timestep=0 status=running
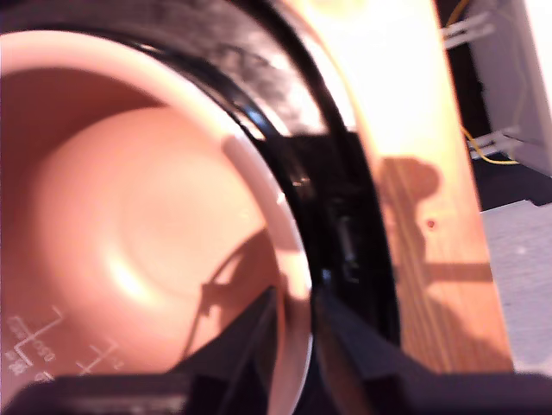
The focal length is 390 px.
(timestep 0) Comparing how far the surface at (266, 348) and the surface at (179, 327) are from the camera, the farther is the surface at (179, 327).
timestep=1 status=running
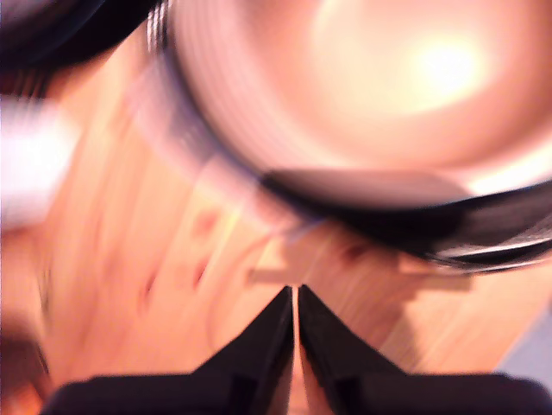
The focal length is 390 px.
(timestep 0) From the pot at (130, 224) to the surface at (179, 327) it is 5.5 cm.
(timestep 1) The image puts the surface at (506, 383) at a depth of 5.4 cm.
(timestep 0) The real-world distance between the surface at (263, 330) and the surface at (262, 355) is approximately 0.6 cm.
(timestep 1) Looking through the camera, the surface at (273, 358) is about 8.8 cm away.
